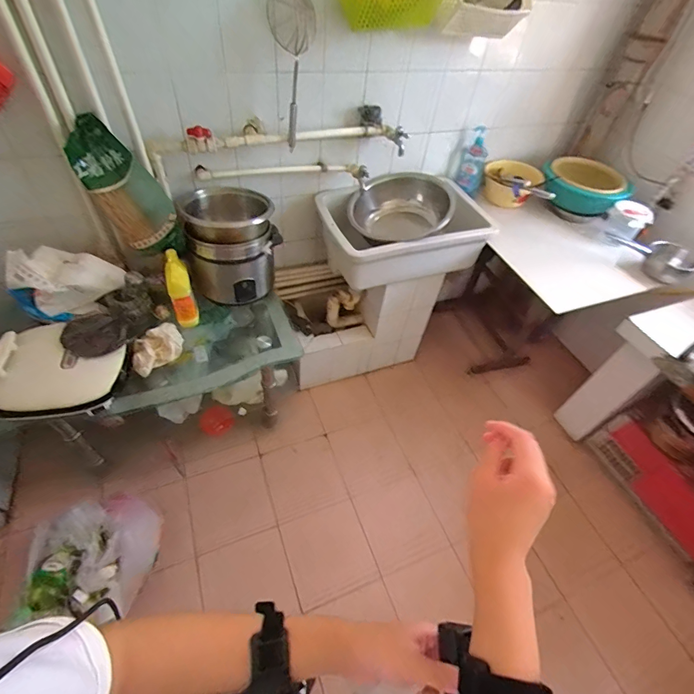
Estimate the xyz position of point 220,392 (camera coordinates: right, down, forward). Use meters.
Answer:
(-0.479, 0.174, 1.433)

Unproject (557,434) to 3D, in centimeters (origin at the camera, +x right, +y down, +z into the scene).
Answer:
(94.8, 39.1, 170.0)

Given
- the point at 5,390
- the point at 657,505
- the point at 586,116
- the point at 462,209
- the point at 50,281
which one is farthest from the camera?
the point at 586,116

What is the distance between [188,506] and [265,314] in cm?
74.7

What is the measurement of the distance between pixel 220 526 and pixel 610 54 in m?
2.248

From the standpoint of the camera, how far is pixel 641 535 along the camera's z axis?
1.419 meters

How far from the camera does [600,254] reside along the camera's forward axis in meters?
1.436

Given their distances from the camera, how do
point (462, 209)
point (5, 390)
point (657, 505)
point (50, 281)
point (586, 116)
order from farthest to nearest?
point (586, 116) > point (657, 505) > point (462, 209) > point (50, 281) > point (5, 390)

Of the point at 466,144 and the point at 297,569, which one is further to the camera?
the point at 466,144

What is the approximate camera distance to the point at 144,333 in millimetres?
1119

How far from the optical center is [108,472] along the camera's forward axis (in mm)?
1341

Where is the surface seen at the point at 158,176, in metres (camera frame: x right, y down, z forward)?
(-0.572, -0.516, 1.149)

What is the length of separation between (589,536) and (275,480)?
1.174 metres

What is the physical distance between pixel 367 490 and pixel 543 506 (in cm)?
120.0

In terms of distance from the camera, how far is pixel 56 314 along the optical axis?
114.3 centimetres

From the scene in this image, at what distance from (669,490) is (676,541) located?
0.186m

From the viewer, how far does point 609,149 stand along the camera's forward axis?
4.934 feet

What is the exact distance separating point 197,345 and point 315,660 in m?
1.123

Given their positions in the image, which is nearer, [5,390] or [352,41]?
[5,390]

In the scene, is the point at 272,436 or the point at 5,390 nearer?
the point at 5,390

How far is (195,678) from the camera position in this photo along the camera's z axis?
34.2cm

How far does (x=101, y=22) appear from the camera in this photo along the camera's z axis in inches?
31.96

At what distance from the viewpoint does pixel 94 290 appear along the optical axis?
114.1 centimetres
